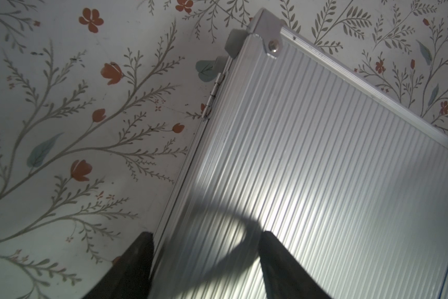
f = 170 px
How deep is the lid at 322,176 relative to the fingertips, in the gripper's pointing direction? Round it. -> Approximately 0.02 m
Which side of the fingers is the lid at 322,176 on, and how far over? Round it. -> 0.06 m to the right
